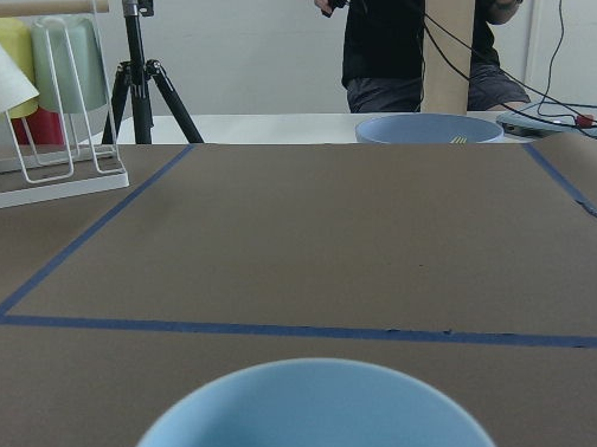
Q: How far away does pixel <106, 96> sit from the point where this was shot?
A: Around 56.4 cm.
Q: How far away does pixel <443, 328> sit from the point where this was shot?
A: Around 30.2 cm.
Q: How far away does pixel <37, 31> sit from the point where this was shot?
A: Around 51.4 cm.
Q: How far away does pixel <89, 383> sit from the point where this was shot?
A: Around 27.0 cm.
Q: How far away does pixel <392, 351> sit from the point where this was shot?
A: Around 28.5 cm.
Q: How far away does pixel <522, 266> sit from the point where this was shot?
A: Around 36.4 cm.
